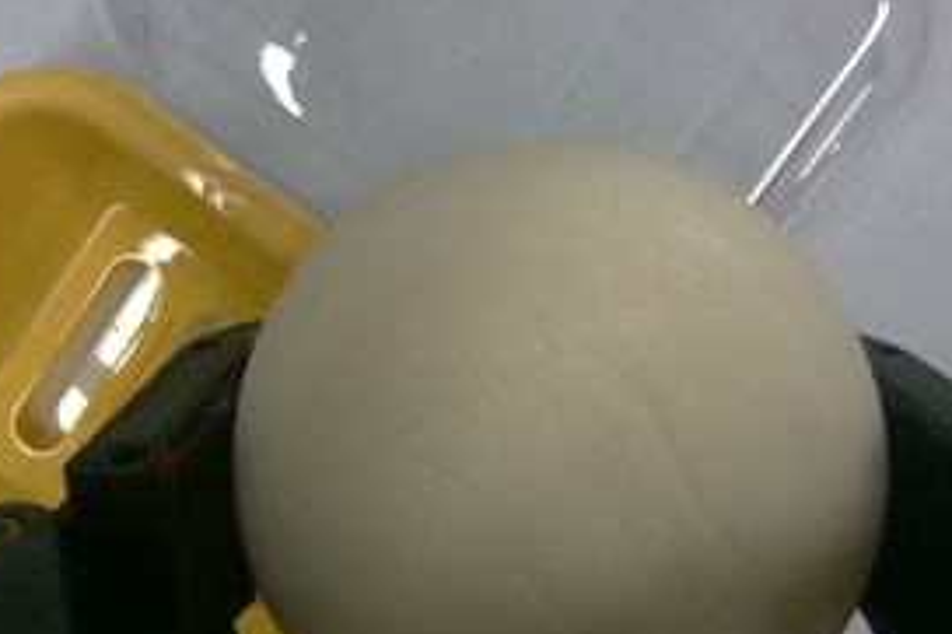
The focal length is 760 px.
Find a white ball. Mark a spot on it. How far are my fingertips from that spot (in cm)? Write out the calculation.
Where the fingertips would meet: pixel (530, 401), depth ≈ 11.4 cm
White ball: pixel (561, 478), depth ≈ 6.6 cm
Forward = object depth - fingertip depth = 6.6 - 11.4 = -4.8 cm
Right of the fingertips ≈ -0.1 cm
Down from the fingertips ≈ 0.4 cm
Total distance = √(forward² + right² + down²) = √((-4.8)² + (-0.1)² + 0.4²) = 4.8 cm
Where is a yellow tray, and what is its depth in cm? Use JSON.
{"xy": [75, 236], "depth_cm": 14.0}
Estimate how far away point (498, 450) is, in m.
0.066
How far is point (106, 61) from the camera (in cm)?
15.0
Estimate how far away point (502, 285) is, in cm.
6.8
